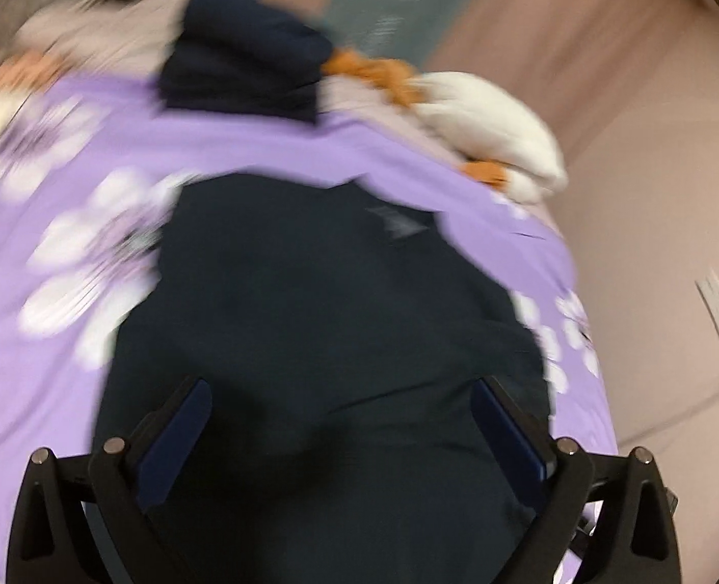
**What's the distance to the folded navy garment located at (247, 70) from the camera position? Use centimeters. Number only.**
40

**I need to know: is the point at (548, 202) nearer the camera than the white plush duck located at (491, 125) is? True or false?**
false

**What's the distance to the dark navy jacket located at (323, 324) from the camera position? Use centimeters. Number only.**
29

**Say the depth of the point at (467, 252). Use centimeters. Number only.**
55

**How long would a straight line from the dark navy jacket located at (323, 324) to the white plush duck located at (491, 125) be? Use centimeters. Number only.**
65

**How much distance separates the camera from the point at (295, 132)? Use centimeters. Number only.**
48

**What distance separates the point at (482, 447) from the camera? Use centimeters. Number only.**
30

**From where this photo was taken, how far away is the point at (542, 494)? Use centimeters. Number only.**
6

